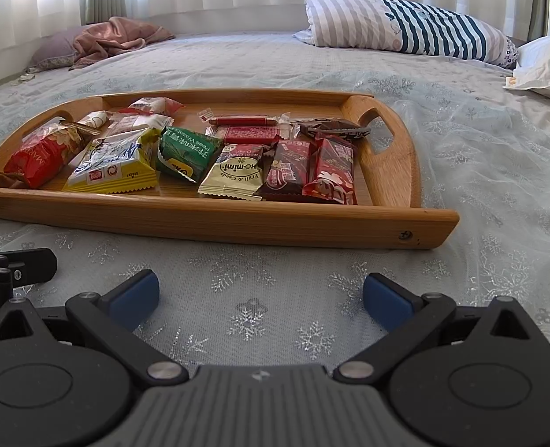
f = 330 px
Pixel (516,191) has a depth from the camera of 21.5 centimetres.
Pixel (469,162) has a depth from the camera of 24.3 centimetres.
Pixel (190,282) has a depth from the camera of 15.4 centimetres.
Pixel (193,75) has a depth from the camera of 52.1 centimetres.
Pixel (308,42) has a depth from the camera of 100.0 centimetres.
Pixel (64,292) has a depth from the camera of 13.3 centimetres.
